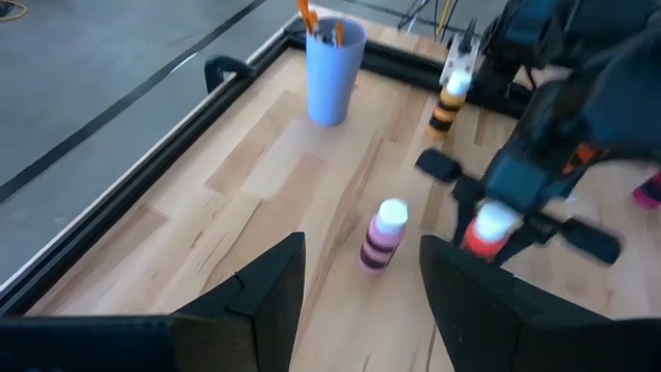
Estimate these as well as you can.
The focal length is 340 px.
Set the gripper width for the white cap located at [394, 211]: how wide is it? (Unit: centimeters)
Probably around 2.6 cm.

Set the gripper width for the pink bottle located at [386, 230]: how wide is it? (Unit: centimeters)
Probably around 3.1 cm.

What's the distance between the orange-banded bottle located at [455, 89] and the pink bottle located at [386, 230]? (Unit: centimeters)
roughly 25.1 cm

